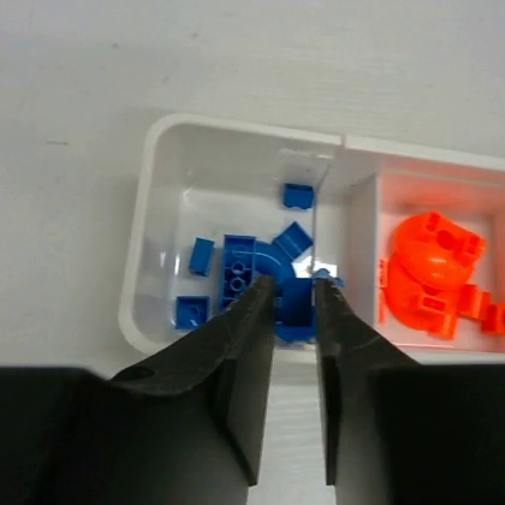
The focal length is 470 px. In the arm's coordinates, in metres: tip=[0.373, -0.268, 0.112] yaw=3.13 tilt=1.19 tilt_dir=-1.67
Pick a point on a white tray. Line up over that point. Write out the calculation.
White tray: at (213, 174)
Spot straight below the gripper: (266, 321)
Error right in the image ≈ -0.031 m
Error up in the image ≈ 0.069 m
Image right, in the arm's axes = (cos(yaw), sin(yaw)) = (cos(3.13), sin(3.13)) = (-1.000, 0.012)
Image up, in the arm's axes = (-sin(yaw), cos(yaw)) = (-0.012, -1.000)
Move = error right * image right + error up * image up = -0.031 * (-1.000, 0.012) + 0.069 * (-0.012, -1.000) = (0.030, -0.069) m
Target = tip + move = (0.373, -0.268) + (0.030, -0.069) = (0.403, -0.337) m
Distance to move = sqrt(0.030^2 + (-0.069)^2) = 0.075 m
Lined up before moving (within 0.02 m)? 0.075 >= 0.02, so no
